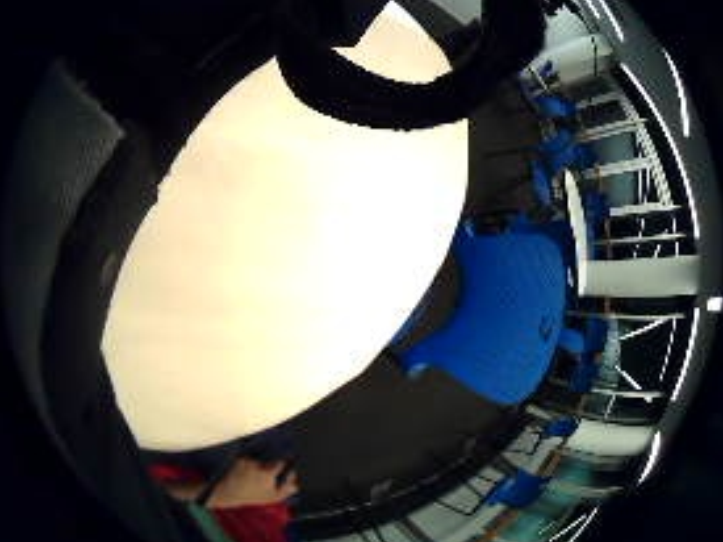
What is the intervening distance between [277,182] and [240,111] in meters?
0.095

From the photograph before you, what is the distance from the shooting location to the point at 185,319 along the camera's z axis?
0.137 meters

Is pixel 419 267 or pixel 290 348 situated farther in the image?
pixel 419 267

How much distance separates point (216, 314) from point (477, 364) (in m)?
0.521

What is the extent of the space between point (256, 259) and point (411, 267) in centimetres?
17.6

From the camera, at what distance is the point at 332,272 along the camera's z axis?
200mm

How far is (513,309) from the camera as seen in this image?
0.423 meters

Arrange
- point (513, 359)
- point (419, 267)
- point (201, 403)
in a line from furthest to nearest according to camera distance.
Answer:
point (513, 359) → point (419, 267) → point (201, 403)

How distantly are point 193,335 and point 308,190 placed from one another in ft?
0.587

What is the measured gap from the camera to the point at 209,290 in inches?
5.85

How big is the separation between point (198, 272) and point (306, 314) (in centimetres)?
10.9

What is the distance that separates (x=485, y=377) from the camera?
380 millimetres

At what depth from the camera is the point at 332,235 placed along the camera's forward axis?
0.200 m

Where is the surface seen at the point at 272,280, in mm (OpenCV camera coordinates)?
(-83, 8, 174)

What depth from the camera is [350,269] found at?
20.9cm

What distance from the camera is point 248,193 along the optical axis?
0.161 meters

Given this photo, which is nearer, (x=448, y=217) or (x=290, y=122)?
(x=290, y=122)

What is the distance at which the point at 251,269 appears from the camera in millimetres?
166

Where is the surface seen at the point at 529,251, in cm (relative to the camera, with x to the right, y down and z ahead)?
(46.2, -5.6, 44.1)

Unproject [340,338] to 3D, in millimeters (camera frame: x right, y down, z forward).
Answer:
(-22, 71, 202)

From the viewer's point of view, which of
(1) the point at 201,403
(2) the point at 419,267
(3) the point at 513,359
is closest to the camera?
(1) the point at 201,403

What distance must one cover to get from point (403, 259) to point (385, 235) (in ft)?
0.123

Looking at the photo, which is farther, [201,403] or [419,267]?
[419,267]
